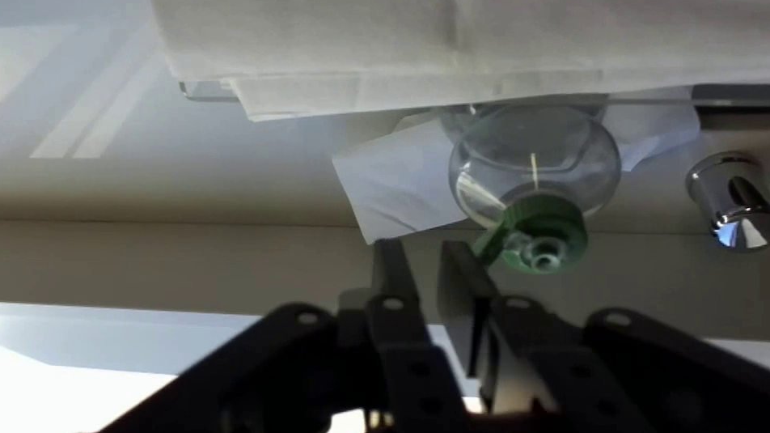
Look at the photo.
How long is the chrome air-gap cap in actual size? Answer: I make the chrome air-gap cap about 2.8 inches.
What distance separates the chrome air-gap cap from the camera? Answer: Maybe 15.4 inches.
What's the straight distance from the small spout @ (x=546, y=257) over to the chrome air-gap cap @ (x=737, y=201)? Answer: It comes to 10.8 inches.
